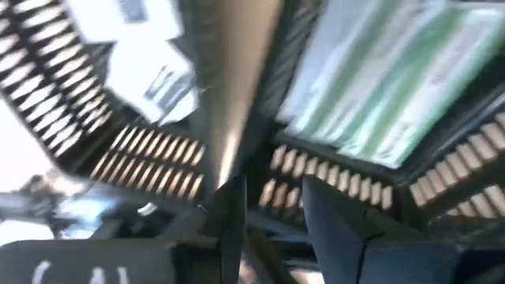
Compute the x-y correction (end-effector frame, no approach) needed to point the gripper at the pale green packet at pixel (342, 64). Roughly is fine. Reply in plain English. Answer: Move 30 mm right and 50 mm up to align with the pale green packet at pixel (342, 64).
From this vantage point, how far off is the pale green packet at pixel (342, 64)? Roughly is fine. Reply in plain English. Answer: Close to 115 mm.
